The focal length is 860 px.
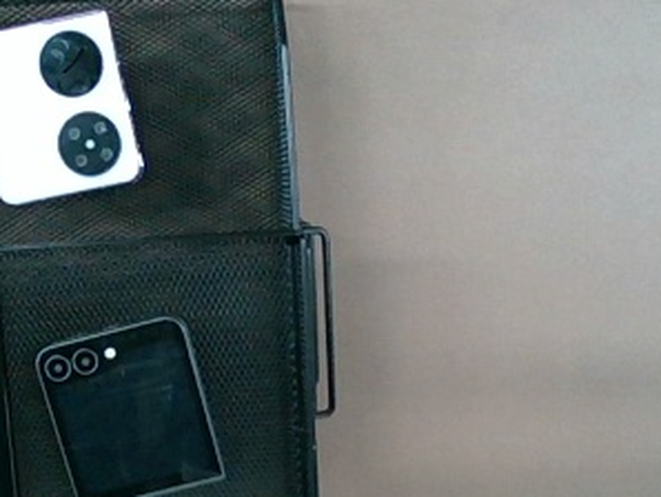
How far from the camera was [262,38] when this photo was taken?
20.56 inches

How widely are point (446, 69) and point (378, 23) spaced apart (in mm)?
50

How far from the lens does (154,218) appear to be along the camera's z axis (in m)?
0.522

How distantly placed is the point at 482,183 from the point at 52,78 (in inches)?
10.35

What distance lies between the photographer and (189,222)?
526 mm

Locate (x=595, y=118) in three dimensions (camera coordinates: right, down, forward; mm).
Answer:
(160, -77, 552)

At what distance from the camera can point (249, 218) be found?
0.530 m

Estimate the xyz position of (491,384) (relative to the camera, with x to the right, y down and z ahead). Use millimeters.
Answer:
(103, 89, 557)

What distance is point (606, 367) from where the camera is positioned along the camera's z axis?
1.855ft

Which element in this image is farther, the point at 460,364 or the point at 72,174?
the point at 460,364

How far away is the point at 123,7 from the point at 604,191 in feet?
1.025

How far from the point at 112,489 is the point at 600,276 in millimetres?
334

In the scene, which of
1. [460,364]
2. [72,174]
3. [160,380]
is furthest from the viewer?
[460,364]

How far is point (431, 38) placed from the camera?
0.536 m

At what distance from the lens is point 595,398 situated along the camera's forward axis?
56.6 cm

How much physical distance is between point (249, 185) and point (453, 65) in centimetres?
14.1

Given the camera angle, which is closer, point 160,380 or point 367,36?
point 160,380

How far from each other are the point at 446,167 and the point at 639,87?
0.127 meters

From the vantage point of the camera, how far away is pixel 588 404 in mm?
566

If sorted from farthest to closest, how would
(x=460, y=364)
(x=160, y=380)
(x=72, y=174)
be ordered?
(x=460, y=364) → (x=72, y=174) → (x=160, y=380)

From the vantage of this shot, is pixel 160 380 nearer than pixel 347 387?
Yes

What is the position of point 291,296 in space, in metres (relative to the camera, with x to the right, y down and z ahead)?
(-0.020, 0.024, 0.425)

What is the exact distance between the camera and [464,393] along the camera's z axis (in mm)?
555
